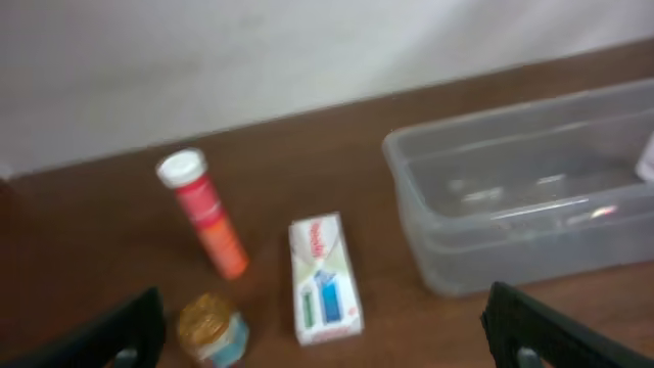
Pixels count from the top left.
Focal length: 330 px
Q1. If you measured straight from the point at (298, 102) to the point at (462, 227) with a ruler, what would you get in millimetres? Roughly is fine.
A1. approximately 454 mm

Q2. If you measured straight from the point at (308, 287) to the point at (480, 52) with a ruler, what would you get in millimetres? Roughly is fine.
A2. approximately 544 mm

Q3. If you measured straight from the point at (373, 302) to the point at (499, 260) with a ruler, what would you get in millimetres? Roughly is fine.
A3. approximately 108 mm

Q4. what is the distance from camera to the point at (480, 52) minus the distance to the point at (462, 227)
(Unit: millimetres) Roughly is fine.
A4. approximately 383 mm

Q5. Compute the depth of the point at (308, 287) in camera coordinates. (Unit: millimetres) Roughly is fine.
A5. approximately 282 mm

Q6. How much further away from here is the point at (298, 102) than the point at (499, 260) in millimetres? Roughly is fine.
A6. approximately 362 mm

